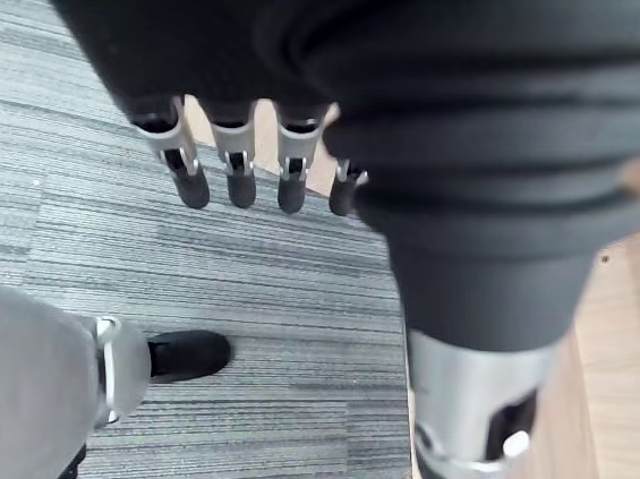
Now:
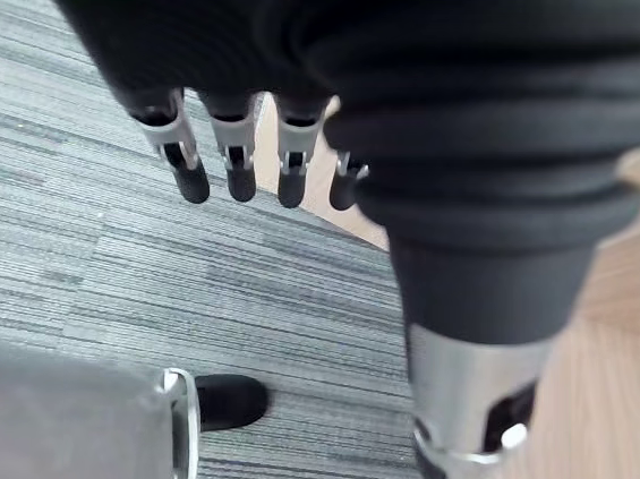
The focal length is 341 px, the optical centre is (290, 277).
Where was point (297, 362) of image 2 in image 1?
[256, 309]
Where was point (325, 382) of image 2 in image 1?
[283, 324]
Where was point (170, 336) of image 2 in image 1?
[128, 297]
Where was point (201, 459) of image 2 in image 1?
[172, 401]
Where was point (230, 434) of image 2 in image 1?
[199, 379]
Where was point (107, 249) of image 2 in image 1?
[50, 217]
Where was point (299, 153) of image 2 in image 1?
on the gripper
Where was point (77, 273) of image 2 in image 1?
[23, 243]
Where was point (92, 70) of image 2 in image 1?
[6, 27]
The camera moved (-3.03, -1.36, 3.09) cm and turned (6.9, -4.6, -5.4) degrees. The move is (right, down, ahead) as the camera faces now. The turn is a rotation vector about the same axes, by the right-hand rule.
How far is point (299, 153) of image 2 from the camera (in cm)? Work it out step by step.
Same point in image 1: it moves with the camera, so can't triangulate
Estimated depth ~ 12.5 cm
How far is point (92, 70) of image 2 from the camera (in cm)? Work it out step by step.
Same point in image 1: (6, 27)
Lens distortion: small
Corrected for the turn = (6, 27) rotated by (-6.9, 4.6, 5.4) degrees = (88, 76)
Shift in y = 76 - 70 = 6 px, too small to triangulate
Estimated depth ~ 56.0 cm
